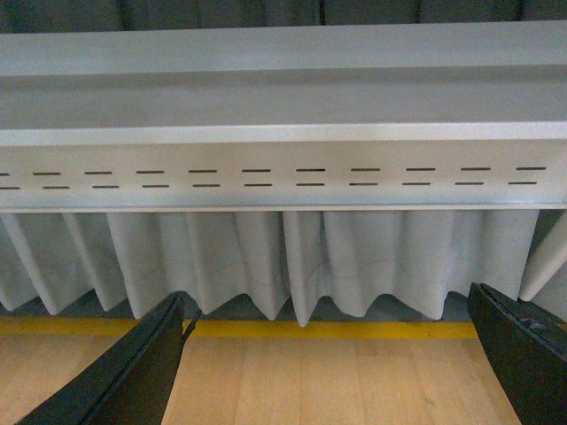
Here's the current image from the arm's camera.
If you measured straight from the spot at 437,244 to the spot at 354,312 with a ruler, what would you get, in mm?
=> approx. 233 mm
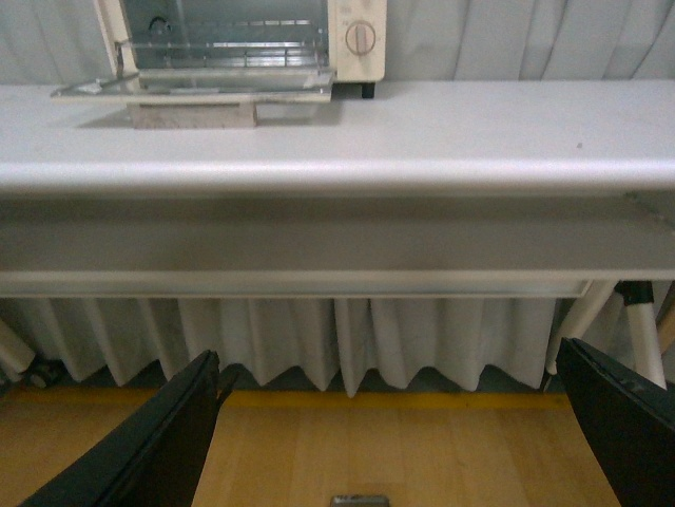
If you measured straight from the spot at 299,472 to the spot at 250,180 with a ruler, what would you get, in mm?
=> approx. 702 mm
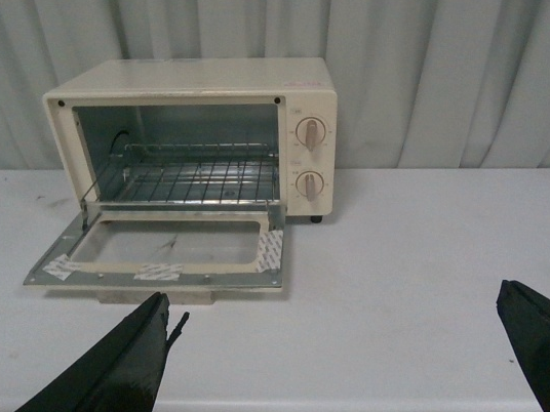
If you measured straight from the spot at 534,46 to the spot at 36,0 with a ruler, what would you get, in mm?
=> approx. 746 mm
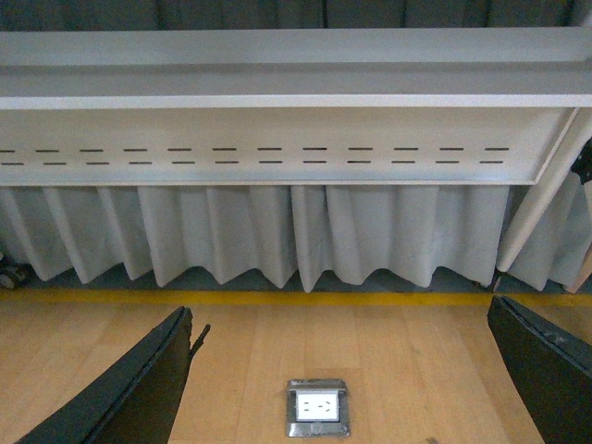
If you measured straight from the spot at 103,193 to the spot at 203,190 with a ruler, what would you get, in mm?
=> approx. 234 mm
